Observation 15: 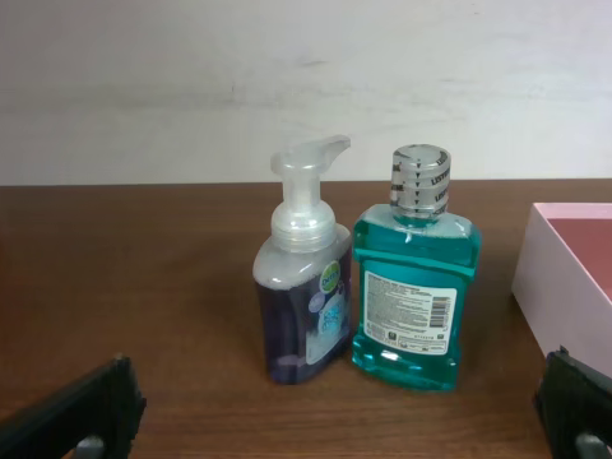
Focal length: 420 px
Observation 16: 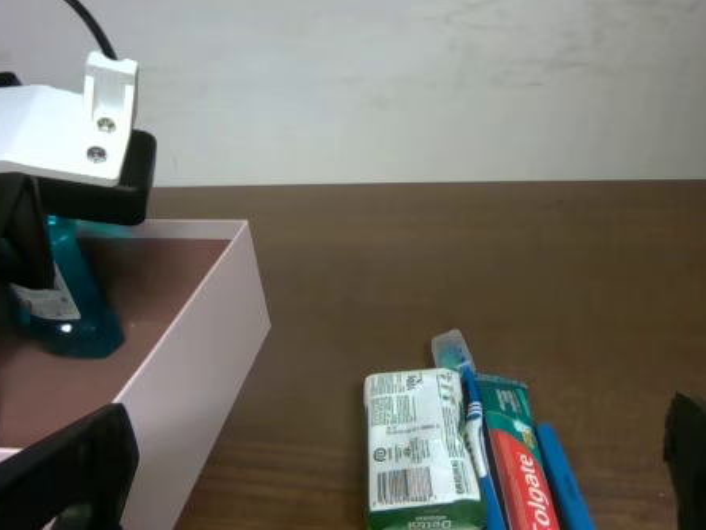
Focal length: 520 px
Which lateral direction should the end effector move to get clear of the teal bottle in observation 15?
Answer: Left
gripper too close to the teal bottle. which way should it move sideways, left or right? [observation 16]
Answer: Right
